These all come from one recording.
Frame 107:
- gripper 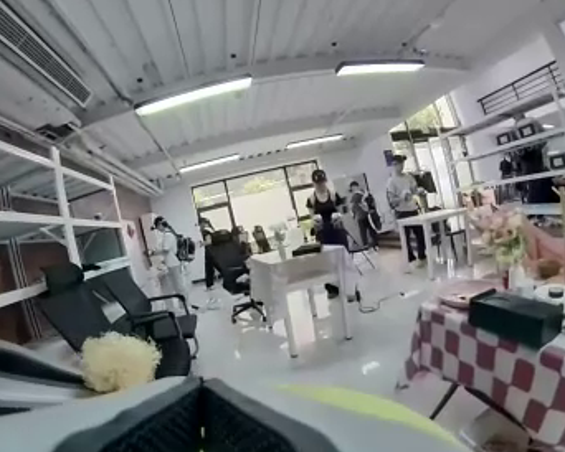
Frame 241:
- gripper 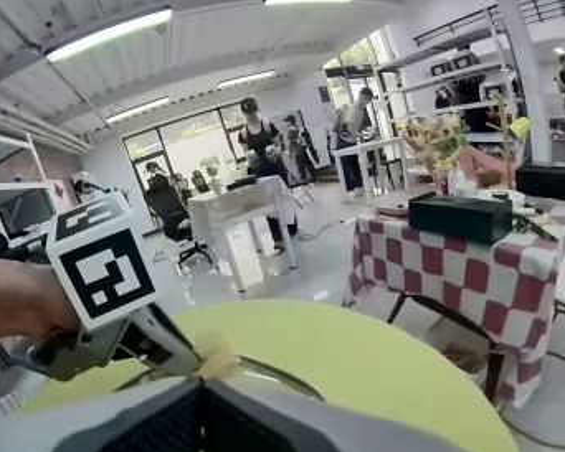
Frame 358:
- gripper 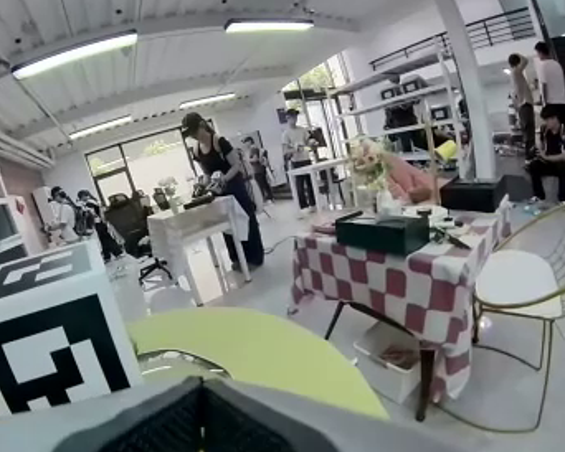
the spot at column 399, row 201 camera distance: 0.94 m
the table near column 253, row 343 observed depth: 0.36 m
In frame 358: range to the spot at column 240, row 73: 4.52 m
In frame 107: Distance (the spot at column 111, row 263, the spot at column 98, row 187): 0.81 m
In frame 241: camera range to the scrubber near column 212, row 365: 0.23 m
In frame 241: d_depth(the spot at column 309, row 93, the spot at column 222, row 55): 1.35 m
